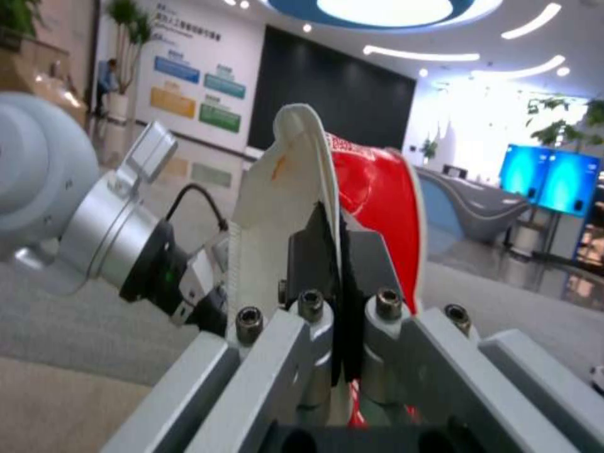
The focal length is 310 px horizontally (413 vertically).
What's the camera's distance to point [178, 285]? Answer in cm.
35 centimetres
